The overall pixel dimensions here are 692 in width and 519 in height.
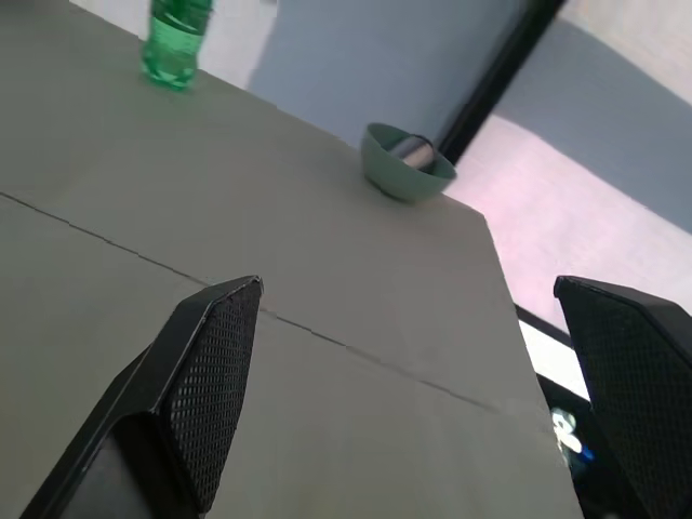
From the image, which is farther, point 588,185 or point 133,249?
point 588,185

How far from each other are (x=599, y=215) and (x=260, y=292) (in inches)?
36.63

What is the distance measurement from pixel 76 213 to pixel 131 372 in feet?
0.925

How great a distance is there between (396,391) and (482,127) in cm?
61.2

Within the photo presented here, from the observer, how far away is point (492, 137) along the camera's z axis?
2.684 feet

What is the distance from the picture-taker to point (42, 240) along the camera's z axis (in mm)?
264

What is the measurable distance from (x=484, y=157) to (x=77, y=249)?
75.0cm

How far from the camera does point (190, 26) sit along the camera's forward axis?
49.9cm

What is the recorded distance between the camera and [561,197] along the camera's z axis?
848 mm

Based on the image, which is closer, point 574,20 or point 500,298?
point 500,298

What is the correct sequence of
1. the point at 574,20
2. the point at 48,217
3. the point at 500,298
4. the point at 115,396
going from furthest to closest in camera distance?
the point at 574,20 → the point at 500,298 → the point at 48,217 → the point at 115,396

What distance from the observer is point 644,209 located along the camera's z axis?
83.3cm

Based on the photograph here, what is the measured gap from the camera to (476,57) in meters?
0.786

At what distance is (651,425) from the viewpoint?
0.071 meters

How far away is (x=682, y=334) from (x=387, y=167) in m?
0.494

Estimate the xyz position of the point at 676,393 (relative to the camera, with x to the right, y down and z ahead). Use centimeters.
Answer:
(5.2, 2.1, 6.5)

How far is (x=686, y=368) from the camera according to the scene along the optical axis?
6.3cm

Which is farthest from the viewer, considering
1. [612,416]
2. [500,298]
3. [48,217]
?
[500,298]

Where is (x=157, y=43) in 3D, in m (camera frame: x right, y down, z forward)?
(-0.220, -0.261, 0.506)

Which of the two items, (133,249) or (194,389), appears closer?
(194,389)

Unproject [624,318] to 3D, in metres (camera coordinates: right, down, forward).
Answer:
(0.053, 0.011, 0.078)

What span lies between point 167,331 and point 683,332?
0.085m

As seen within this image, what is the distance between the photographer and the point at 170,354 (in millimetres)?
66
